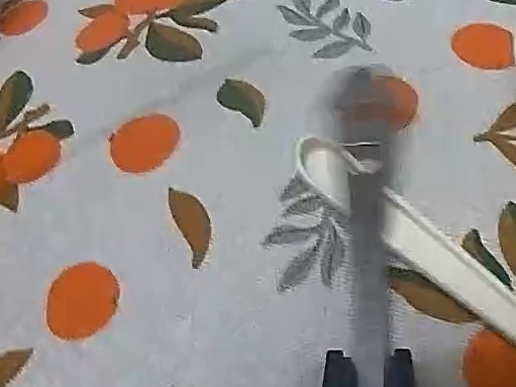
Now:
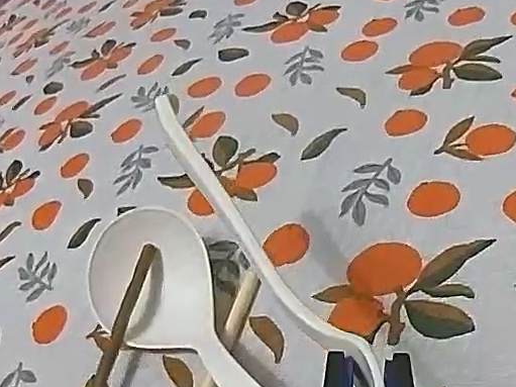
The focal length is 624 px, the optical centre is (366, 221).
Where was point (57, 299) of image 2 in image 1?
[387, 65]
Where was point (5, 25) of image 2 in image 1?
out of view
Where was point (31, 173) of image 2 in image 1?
out of view
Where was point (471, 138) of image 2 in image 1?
out of view
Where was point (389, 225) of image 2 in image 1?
out of view
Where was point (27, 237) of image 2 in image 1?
out of view
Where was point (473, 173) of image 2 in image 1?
out of view
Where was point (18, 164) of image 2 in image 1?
out of view
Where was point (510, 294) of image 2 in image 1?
out of view
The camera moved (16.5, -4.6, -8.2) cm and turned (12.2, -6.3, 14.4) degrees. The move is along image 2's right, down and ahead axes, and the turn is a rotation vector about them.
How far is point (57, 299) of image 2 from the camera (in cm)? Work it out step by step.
Match in image 1: (387, 65)
Lens distortion: too large to triangulate
Depth ≈ 26.5 cm
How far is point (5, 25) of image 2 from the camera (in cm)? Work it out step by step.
Match in image 1: out of view, so can't triangulate
Depth ≈ 60.7 cm
